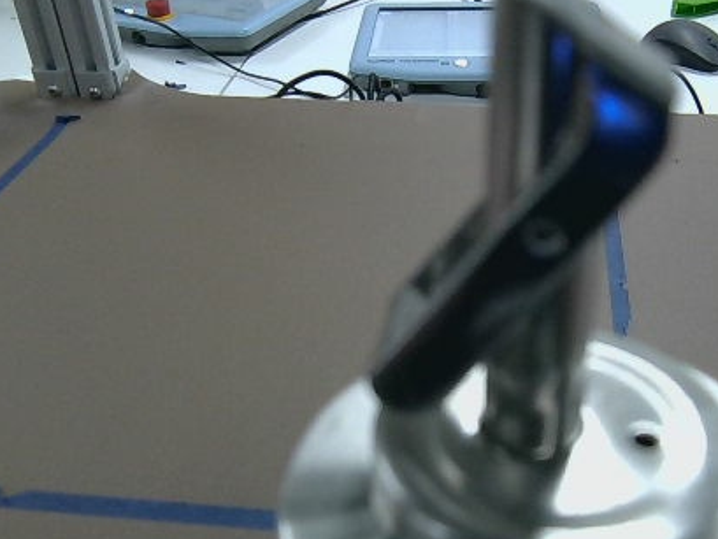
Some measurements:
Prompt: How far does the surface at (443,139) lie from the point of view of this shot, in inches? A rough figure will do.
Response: 23 in.

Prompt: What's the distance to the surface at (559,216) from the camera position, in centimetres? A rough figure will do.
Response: 12 cm.

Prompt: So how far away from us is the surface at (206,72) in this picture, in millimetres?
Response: 983 mm.

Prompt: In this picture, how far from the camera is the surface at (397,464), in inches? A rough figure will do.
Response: 6 in.

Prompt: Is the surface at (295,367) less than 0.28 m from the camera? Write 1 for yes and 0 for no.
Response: 0

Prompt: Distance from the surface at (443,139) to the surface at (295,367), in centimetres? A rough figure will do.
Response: 26 cm.

